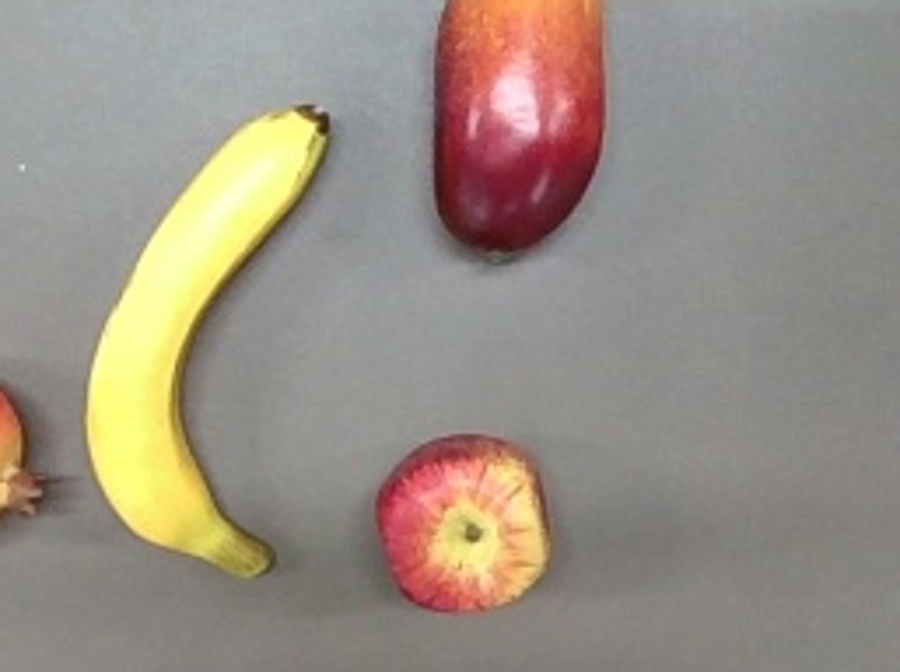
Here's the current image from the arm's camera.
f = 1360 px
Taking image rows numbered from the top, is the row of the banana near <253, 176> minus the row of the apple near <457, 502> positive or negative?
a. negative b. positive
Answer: a
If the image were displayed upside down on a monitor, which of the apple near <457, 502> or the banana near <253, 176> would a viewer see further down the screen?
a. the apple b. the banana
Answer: b
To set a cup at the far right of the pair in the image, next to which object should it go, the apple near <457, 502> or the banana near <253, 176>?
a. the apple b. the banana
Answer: a
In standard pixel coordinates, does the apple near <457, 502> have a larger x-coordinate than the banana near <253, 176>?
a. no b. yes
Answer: b
